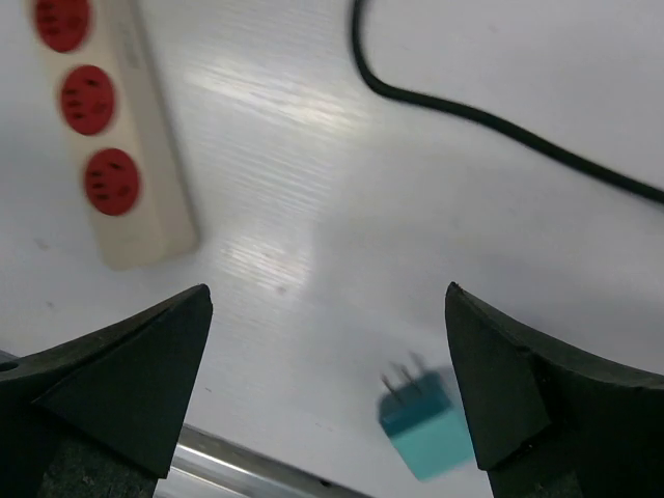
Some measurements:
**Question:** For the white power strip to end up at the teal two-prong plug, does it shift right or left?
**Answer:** right

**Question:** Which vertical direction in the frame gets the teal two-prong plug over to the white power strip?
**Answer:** up

